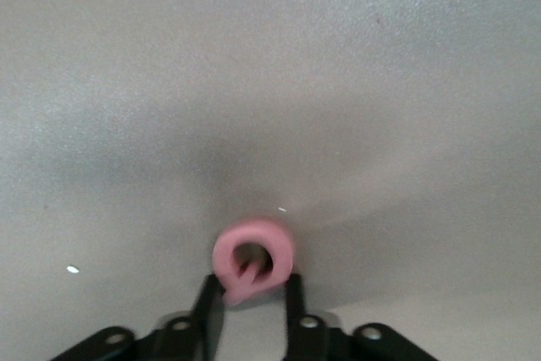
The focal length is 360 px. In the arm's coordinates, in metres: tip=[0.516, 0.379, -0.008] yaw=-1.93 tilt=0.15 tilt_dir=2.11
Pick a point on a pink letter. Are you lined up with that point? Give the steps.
Pink letter: at (251, 258)
Spot straight below the gripper: (253, 294)
Gap right in the picture: about 0.000 m
Gap up in the picture: about 0.022 m
Picture right, in the arm's axes = (cos(yaw), sin(yaw)) = (cos(-1.93), sin(-1.93)) = (-0.352, -0.936)
Picture up, in the arm's axes = (-sin(yaw), cos(yaw)) = (0.936, -0.352)
Move = gap right * picture right + gap up * picture up = 0.000 * (-0.352, -0.936) + 0.022 * (0.936, -0.352) = (0.021, -0.008) m
Goal = tip + move = (0.516, 0.379) + (0.021, -0.008) = (0.537, 0.371) m
Length of the move = sqrt(0.021^2 + (-0.008)^2) = 0.022 m
Lined up (within 0.02 m)? 0.022 >= 0.02, so no
